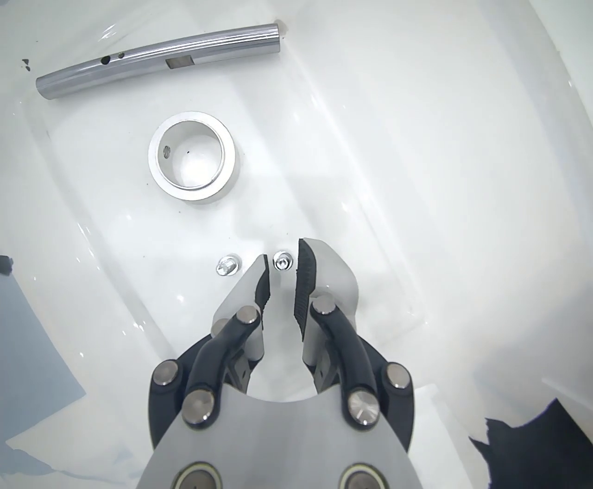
Estimate the distance that separates point [361, 223] and point [37, 333]. Answer in cm. Digits only. 22.6
Which is the closer of the two, point [350, 309] or point [362, 217]? point [350, 309]
What's the straight distance from point [457, 189] over to point [362, 217], in cm? Digits only. 7.0
